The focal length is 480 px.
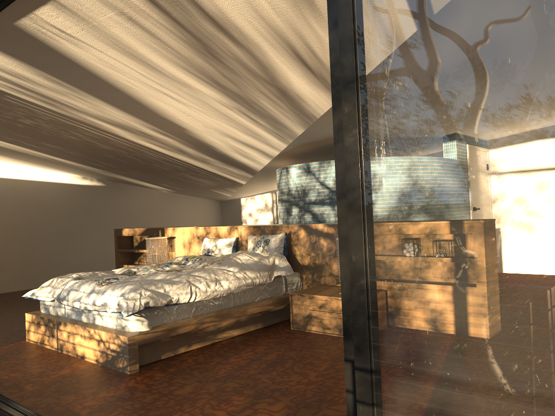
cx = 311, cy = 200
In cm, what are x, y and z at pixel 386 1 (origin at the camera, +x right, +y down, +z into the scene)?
(20, -51, 123)

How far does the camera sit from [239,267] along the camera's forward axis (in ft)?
15.1

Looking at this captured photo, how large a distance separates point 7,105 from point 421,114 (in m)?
5.16

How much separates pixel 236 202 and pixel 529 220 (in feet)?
34.5

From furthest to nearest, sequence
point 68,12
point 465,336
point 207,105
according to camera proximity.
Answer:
point 207,105 > point 68,12 > point 465,336

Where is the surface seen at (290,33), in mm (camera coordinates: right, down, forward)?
(-136, -1106, 3161)

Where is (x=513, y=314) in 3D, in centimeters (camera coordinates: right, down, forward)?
(44, 25, 105)

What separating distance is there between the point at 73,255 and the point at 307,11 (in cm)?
763

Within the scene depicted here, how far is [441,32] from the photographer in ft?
3.75

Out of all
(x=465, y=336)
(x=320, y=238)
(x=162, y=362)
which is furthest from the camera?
(x=320, y=238)

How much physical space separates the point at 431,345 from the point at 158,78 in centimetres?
357

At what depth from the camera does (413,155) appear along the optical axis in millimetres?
1194

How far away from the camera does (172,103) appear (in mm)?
4651

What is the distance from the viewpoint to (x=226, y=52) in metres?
3.49

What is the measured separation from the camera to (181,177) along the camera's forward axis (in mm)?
8602

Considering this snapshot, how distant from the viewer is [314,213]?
239 inches

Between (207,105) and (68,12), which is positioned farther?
(207,105)

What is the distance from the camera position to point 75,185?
29.1 ft

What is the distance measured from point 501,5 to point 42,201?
29.4ft

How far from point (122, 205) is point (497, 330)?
949 centimetres

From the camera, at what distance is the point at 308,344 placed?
4.00 m

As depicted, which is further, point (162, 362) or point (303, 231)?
point (303, 231)

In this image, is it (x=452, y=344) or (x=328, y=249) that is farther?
(x=328, y=249)
